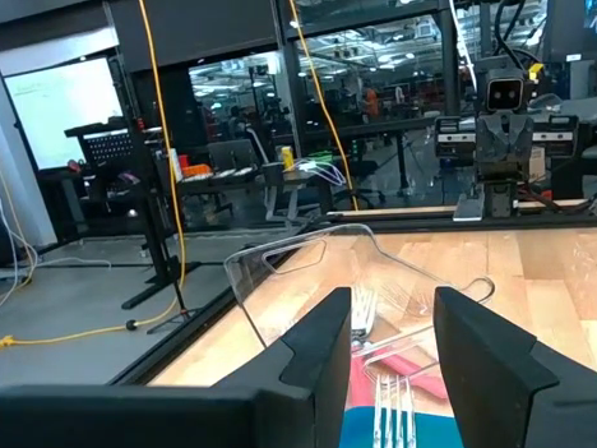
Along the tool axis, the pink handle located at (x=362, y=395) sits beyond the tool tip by 19.0 cm.
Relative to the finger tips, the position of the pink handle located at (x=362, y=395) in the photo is lower.
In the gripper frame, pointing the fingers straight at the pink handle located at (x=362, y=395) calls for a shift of 0.3 cm left and 19.9 cm down.
